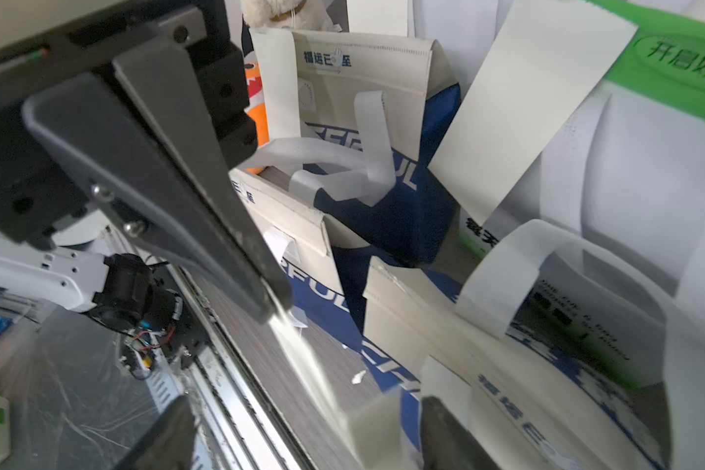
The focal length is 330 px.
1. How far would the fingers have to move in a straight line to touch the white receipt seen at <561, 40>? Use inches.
8.9 inches
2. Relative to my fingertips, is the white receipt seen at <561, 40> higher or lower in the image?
higher
